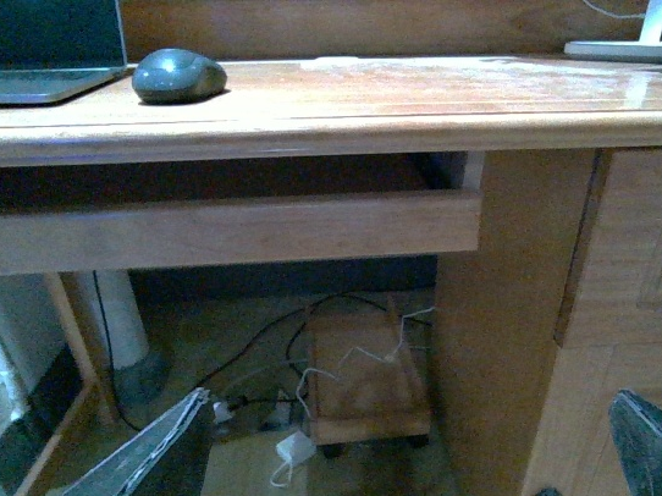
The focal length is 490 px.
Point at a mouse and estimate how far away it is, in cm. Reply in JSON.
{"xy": [174, 76], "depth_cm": 37.7}
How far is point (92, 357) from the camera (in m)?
1.07
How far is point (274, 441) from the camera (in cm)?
110.2
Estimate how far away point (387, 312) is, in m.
1.40
